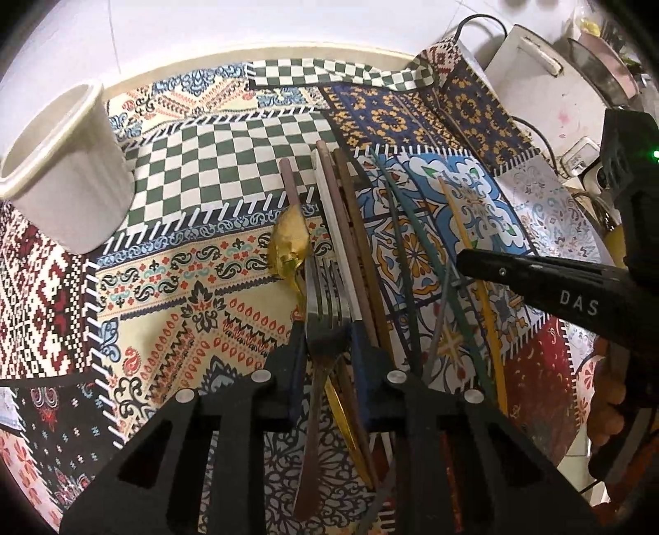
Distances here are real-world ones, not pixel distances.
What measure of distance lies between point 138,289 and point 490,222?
290mm

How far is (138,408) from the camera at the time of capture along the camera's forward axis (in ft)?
0.310

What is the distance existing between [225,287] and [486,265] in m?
0.155

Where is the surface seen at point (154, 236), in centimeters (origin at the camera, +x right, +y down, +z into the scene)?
(-11.5, -1.9, 13.6)

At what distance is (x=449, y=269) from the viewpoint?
0.570ft

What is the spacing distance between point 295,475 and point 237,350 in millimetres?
79

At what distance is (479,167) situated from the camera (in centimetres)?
24.6

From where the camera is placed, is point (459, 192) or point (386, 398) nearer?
point (386, 398)

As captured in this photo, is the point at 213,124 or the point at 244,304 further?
the point at 213,124

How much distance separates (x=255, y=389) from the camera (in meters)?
0.069

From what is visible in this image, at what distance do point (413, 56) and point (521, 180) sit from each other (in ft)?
0.787

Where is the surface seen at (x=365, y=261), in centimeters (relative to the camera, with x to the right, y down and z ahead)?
(2.2, -0.3, 15.7)

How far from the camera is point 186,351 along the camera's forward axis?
11.6 centimetres

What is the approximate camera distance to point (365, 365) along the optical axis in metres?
0.085

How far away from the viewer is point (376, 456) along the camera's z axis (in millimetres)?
113

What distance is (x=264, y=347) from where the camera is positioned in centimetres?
12.8

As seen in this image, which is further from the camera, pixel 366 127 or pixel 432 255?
pixel 366 127

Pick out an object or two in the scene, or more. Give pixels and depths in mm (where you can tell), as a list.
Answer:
- white appliance (531, 66)
- gold spoon (288, 247): 140 mm
- white cup (66, 172)
- silver fork (325, 305): 126 mm
